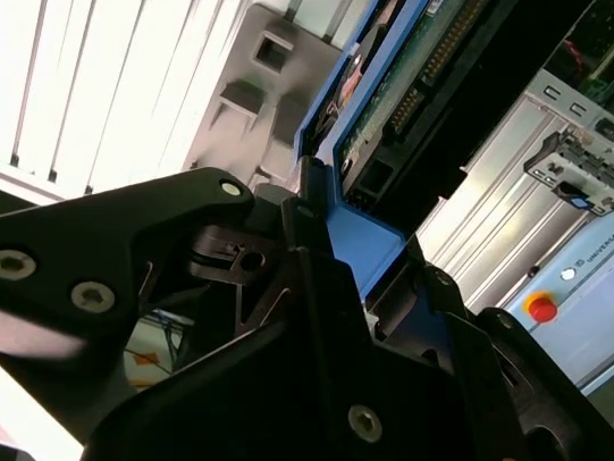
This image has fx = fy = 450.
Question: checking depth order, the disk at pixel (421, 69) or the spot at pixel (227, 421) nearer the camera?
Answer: the spot at pixel (227, 421)

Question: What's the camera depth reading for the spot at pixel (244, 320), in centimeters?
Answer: 10.8 cm

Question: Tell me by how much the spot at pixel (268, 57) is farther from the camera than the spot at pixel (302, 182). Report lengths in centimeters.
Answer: 25.8 cm

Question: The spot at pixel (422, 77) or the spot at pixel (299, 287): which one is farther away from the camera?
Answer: the spot at pixel (422, 77)

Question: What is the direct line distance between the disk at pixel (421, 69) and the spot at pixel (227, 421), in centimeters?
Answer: 10.0 cm

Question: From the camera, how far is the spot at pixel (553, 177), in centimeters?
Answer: 35.0 cm

